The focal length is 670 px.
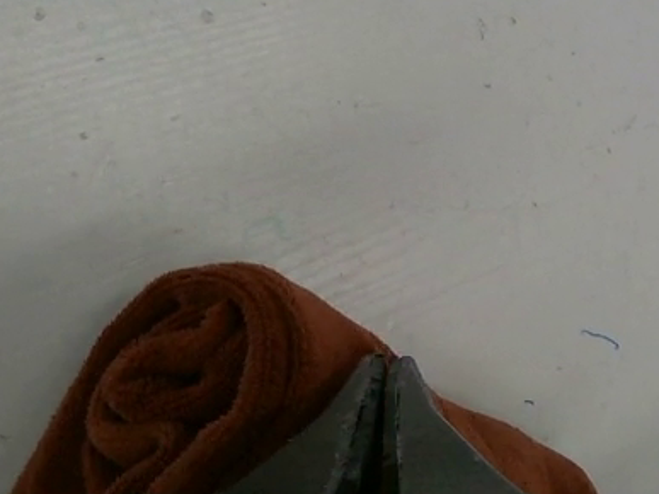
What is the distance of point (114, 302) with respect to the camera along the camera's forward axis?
18.8 centimetres

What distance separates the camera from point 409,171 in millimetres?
223

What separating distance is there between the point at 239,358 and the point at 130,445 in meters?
0.03

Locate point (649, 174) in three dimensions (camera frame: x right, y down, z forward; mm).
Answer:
(138, -32, 271)

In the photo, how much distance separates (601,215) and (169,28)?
17.7cm

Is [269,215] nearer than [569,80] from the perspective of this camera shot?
Yes

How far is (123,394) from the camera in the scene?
139mm

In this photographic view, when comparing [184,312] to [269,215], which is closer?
[184,312]

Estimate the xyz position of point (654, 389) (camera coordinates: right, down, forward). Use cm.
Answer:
(14.6, 6.4, 28.0)

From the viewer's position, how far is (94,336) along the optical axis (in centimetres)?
18.6

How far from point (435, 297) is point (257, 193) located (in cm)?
7.2

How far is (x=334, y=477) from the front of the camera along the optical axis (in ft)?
0.27

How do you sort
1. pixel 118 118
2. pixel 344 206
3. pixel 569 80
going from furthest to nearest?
pixel 569 80 > pixel 344 206 > pixel 118 118

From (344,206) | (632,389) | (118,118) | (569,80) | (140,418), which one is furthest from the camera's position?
(632,389)

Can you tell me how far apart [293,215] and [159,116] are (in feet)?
0.15

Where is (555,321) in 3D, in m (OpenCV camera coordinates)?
(0.090, 0.029, 0.253)

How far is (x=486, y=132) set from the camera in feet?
0.77

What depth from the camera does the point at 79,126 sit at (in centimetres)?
18.2

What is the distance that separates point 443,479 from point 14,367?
0.447 feet

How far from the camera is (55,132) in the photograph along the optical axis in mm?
180

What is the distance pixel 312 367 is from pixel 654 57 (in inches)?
8.94

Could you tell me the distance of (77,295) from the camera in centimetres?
18.4

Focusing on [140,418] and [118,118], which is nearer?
[140,418]
